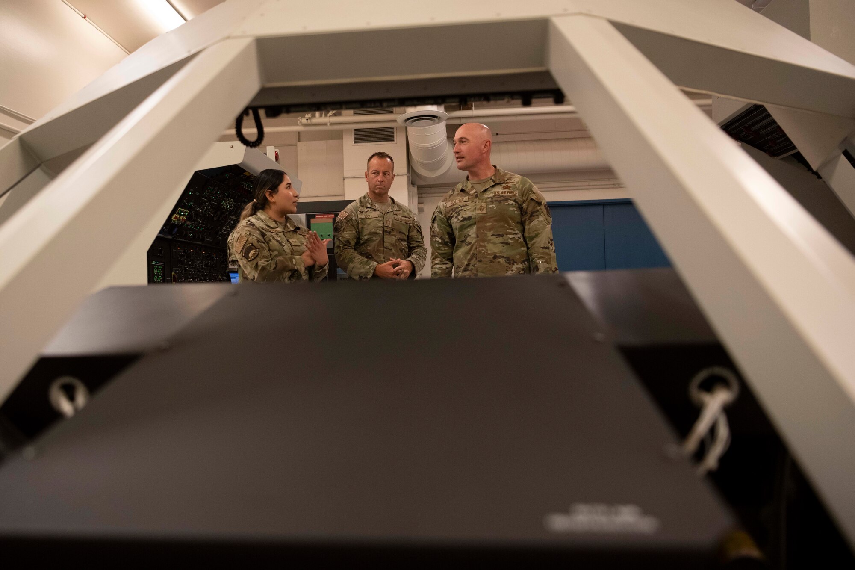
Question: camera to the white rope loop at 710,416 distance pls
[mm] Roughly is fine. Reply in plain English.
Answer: Around 906 millimetres.

